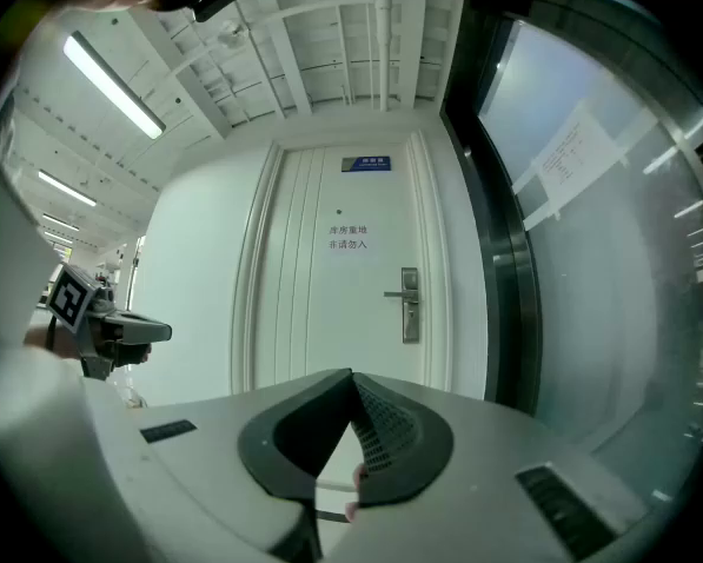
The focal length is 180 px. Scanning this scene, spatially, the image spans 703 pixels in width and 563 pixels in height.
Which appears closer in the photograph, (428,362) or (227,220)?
(428,362)

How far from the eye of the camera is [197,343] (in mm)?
793

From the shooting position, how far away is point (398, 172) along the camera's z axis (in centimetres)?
91.8

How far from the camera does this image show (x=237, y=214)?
3.036 feet

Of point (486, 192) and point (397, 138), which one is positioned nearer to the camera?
point (486, 192)

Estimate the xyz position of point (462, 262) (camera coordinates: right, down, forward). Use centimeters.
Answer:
(51.7, -9.3, 74.5)

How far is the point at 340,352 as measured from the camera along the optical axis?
29.76 inches

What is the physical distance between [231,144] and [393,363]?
197.5 centimetres

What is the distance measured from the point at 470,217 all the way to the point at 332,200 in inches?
29.06

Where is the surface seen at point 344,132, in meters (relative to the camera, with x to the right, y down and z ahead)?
(-0.055, -0.998, 0.990)

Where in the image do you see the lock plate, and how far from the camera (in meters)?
[408,305], 0.762 meters

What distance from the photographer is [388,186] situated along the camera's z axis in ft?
2.966

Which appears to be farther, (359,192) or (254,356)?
(359,192)

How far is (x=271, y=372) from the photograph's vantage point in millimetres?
767

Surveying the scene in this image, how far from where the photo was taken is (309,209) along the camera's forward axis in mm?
925

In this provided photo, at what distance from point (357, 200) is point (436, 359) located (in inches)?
33.98

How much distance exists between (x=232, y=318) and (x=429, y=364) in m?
0.951

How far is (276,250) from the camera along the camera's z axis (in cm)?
89.6
